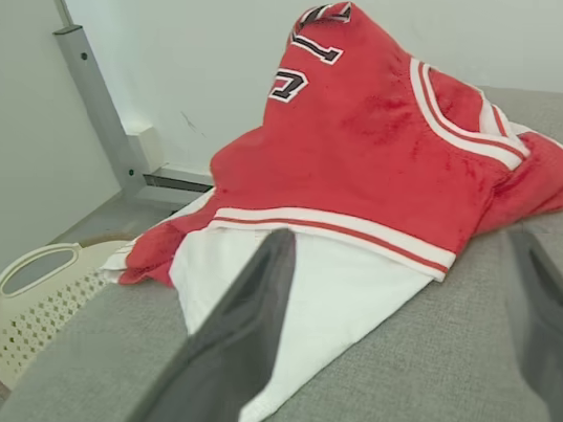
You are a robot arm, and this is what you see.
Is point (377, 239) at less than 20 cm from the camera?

no

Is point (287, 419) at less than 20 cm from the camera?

no

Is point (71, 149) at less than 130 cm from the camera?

yes

